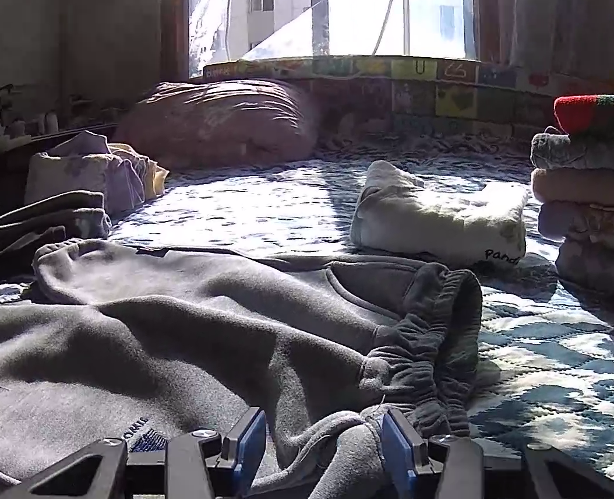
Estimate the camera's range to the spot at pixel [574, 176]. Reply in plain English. I'd estimate 1.3 ft.
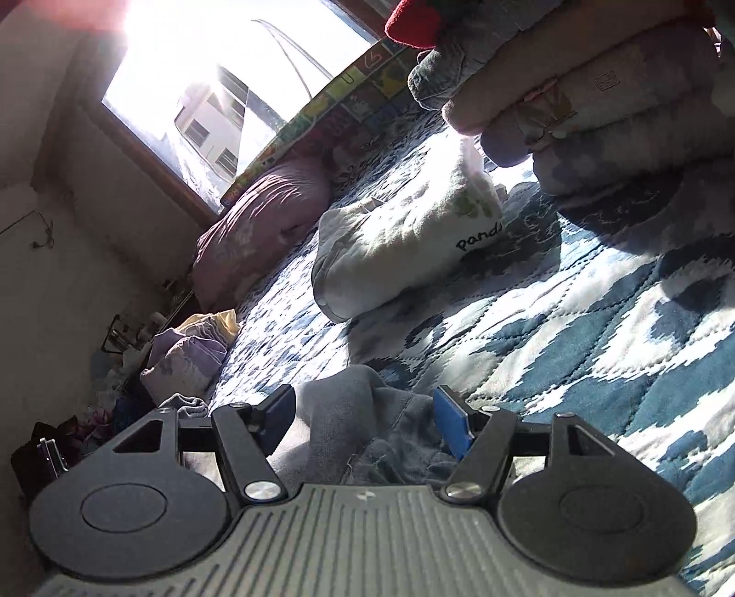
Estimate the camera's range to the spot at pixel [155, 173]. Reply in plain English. I'd estimate 5.6 ft.
